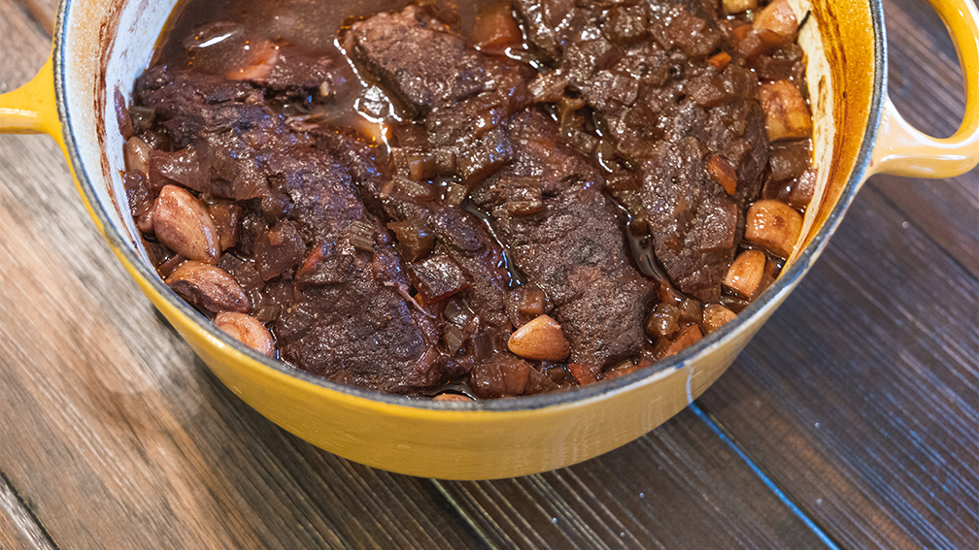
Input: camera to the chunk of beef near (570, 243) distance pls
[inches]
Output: Approx. 12.3 inches.
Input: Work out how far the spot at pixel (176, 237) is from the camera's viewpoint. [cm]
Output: Approx. 30.1 centimetres.
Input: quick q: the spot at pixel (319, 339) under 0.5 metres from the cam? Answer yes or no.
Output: Yes.
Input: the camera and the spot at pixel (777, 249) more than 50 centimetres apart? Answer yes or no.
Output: No.
